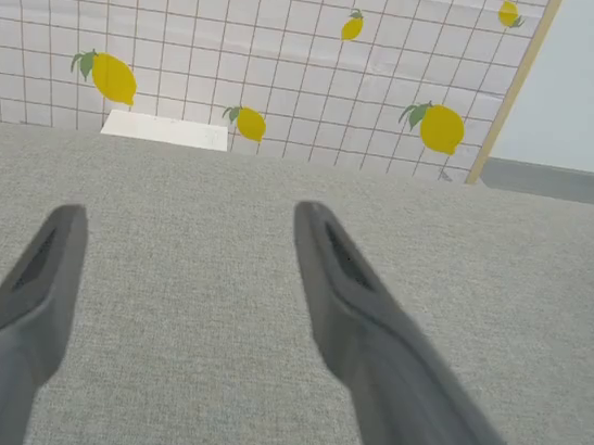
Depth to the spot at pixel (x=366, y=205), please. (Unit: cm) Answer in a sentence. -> From where the picture was taken, the spot at pixel (x=366, y=205) is about 42.1cm away.
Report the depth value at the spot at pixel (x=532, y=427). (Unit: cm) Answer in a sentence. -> The estimated depth of the spot at pixel (x=532, y=427) from the camera is 28.3cm.
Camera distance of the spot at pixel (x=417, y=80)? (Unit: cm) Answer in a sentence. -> The depth of the spot at pixel (x=417, y=80) is 93.6cm.
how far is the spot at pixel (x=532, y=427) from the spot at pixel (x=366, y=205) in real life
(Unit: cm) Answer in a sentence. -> Measured point to point, the spot at pixel (x=366, y=205) and the spot at pixel (x=532, y=427) are 18.5cm apart.
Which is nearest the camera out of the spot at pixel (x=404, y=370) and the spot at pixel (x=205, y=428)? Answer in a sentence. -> Of the spot at pixel (x=404, y=370) and the spot at pixel (x=205, y=428), the camera is closer to the spot at pixel (x=404, y=370).
